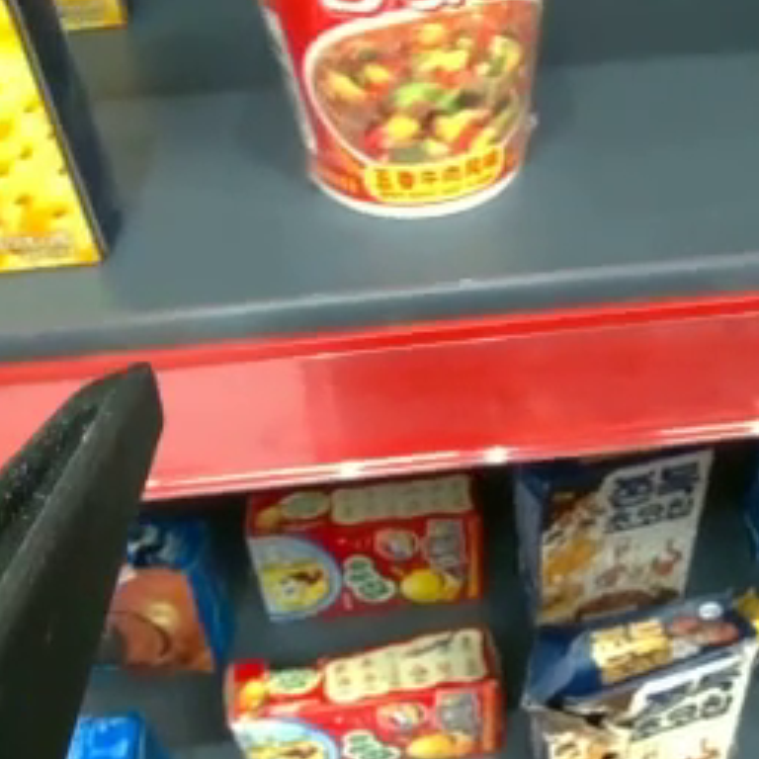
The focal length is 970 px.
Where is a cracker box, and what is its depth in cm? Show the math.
Location: (395, 707)
Opposite edges: (232, 729), (499, 687)
Span in the image = sqrt((499 - 232)**2 + (729 - 687)**2) = 270 px
True span ~ 14.9 cm
Distance = focal length * true span / span in the image = 970 * 14.9 / 270 = 53.5 cm
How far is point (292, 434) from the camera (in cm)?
26.0
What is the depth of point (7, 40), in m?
0.228
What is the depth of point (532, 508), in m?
0.575
